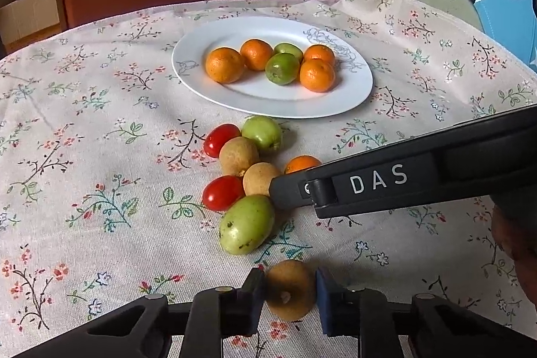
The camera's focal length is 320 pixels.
**Question:** I'm curious how wide the tangerine at (317, 74) is.
A) 5.1 inches B) 3.2 inches C) 2.0 inches D) 1.3 inches
**Answer:** D

**Question:** Given the white plate and the cherry tomato at (224, 133), return the one farther from the camera.
A) the cherry tomato B) the white plate
**Answer:** B

